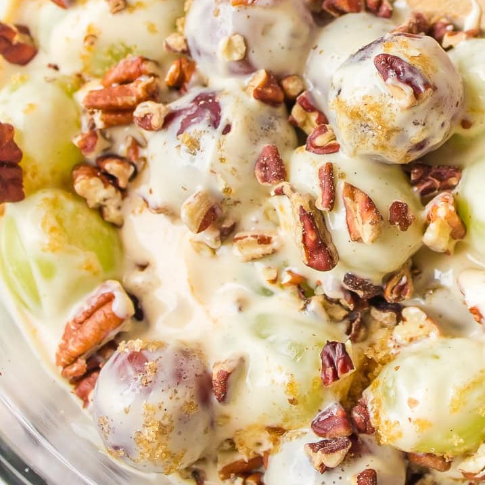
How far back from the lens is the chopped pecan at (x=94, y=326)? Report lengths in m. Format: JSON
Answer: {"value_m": 0.299}
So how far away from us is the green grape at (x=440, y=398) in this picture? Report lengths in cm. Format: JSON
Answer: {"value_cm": 28.4}
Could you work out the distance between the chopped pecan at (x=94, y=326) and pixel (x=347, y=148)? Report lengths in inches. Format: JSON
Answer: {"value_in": 2.2}
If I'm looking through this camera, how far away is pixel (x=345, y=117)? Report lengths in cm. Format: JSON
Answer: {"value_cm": 28.2}
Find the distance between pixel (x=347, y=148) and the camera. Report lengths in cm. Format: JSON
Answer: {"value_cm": 28.7}
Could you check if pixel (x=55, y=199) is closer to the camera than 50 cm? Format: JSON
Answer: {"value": true}
